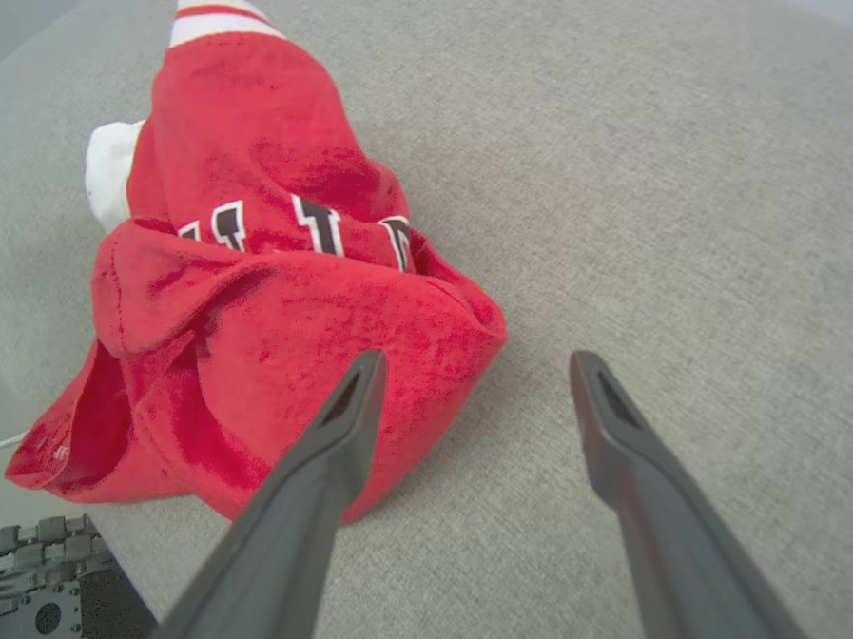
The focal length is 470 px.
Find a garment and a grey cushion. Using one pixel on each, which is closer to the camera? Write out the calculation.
Garment: pixel (270, 272), depth ~ 13.2 cm
Grey cushion: pixel (747, 205), depth ~ 21.3 cm
Comparison: 13.2 < 21.3
Answer: garment
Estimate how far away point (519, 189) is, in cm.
22.8
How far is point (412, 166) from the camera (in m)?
0.242
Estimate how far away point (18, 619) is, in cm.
39.0
